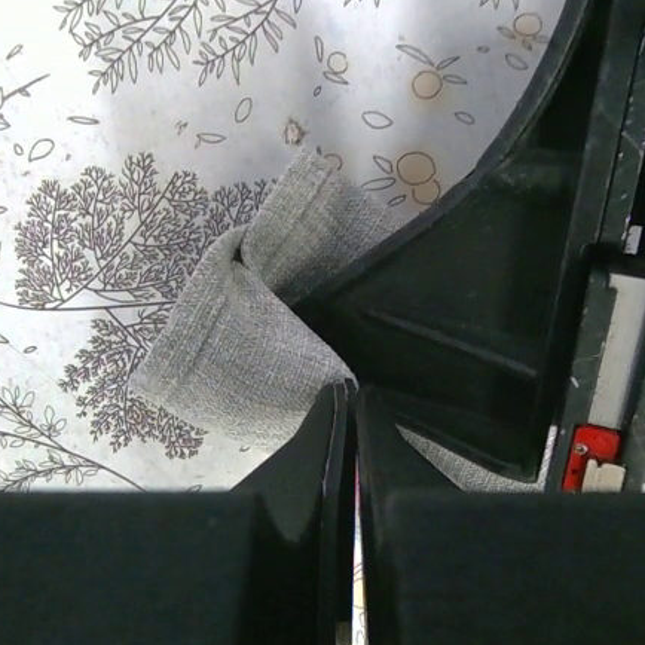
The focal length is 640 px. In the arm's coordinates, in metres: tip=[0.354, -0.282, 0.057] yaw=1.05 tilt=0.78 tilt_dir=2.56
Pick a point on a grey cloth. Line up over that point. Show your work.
Grey cloth: pixel (235, 372)
Spot straight below the gripper: (346, 360)
Offset right in the image ≈ -0.029 m
Offset up in the image ≈ 0.002 m
Image right, in the arm's axes = (cos(yaw), sin(yaw)) = (cos(1.05), sin(1.05)) = (0.498, 0.867)
Image up, in the arm's axes = (-sin(yaw), cos(yaw)) = (-0.867, 0.498)
Move = offset right * image right + offset up * image up = -0.029 * (0.498, 0.867) + 0.002 * (-0.867, 0.498) = (-0.016, -0.024) m
New position = tip + move = (0.354, -0.282) + (-0.016, -0.024) = (0.338, -0.306) m
Distance to move = sqrt((-0.016)^2 + (-0.024)^2) = 0.029 m
Already lined up (within 0.02 m)? 0.029 >= 0.02, so no
